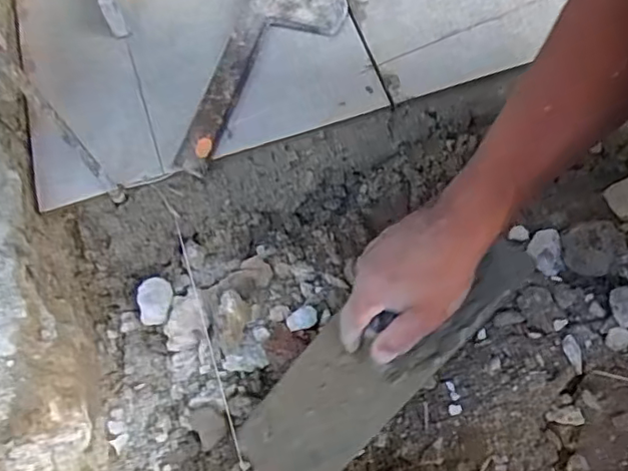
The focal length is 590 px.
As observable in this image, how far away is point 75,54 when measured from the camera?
754 mm

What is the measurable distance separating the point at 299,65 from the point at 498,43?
22.9cm

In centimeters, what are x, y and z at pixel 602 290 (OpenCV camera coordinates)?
(28.1, 5.3, 55.6)

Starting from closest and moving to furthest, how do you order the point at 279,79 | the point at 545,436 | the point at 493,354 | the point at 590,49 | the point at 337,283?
the point at 590,49, the point at 545,436, the point at 493,354, the point at 337,283, the point at 279,79

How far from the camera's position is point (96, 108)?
701 mm

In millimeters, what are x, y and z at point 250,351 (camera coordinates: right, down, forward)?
(-61, 116, 594)

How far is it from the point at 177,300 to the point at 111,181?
0.478 feet

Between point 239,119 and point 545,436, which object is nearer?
point 545,436

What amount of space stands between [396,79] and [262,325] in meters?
0.309

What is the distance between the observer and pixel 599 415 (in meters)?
0.470

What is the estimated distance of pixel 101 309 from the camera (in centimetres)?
64.0

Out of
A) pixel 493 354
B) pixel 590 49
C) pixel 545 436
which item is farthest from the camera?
pixel 493 354

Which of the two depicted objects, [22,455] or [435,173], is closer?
[22,455]

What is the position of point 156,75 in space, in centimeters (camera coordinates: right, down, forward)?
(-18.2, -18.7, 72.0)

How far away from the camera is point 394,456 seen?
535 mm

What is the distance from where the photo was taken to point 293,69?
68.7cm

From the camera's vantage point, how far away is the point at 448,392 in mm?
537

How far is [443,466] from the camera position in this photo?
508mm

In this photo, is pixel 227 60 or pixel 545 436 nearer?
pixel 545 436

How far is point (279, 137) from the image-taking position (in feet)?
2.140

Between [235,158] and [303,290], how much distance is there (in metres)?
0.161

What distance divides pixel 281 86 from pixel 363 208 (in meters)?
0.165

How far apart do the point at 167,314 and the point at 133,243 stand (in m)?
0.084
